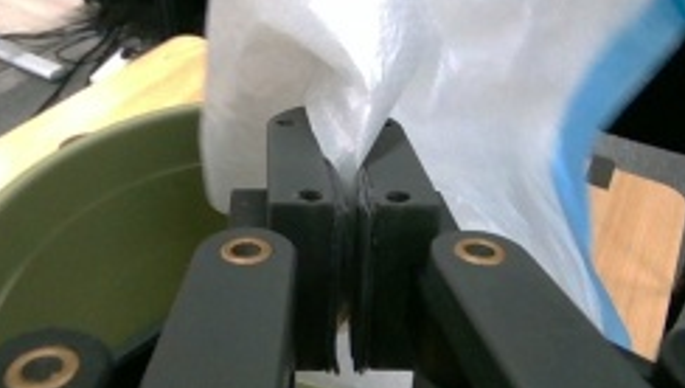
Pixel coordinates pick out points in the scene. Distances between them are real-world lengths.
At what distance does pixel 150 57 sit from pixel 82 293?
0.506 metres

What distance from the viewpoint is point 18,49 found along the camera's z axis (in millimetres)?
1900

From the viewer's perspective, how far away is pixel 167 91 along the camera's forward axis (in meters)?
0.666

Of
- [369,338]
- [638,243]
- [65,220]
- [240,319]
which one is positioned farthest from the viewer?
[638,243]

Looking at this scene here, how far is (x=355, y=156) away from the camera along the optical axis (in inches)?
4.05

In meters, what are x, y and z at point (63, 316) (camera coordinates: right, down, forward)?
(-0.125, 0.055, 0.264)

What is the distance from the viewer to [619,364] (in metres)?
0.060

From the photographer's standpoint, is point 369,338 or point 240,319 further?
point 369,338

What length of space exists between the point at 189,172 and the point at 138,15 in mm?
1756

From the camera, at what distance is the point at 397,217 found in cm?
8.7

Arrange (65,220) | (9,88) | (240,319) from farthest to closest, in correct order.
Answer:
(9,88) → (65,220) → (240,319)

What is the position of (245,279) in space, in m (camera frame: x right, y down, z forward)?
(-0.011, 0.010, 0.070)

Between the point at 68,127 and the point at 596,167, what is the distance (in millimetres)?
523

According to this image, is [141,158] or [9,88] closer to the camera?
[141,158]

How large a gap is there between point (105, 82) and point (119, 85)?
0.020 metres

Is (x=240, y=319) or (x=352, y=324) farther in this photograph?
(x=352, y=324)

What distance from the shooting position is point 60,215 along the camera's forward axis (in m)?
0.256

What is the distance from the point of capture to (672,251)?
52.2 cm

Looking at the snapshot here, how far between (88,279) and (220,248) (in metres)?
0.229

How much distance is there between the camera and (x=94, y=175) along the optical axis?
0.266 meters

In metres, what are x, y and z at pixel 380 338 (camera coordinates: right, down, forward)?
(0.005, 0.021, 0.092)

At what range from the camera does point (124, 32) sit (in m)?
1.990

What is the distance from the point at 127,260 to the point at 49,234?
1.96 inches
